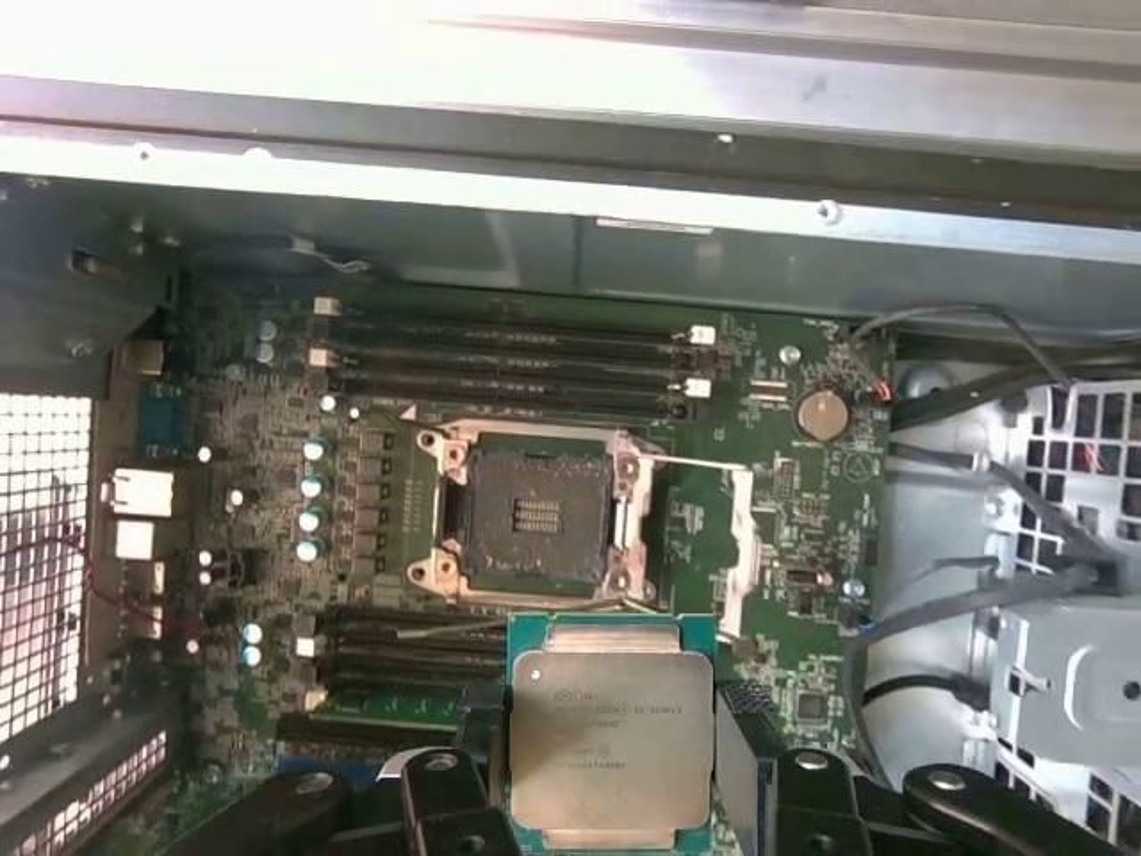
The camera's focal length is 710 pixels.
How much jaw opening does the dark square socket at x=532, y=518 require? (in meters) 0.061 m
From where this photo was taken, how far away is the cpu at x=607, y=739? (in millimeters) 145 mm
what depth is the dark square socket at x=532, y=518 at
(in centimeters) 29.4 cm
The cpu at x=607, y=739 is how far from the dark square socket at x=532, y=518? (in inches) 6.0 in
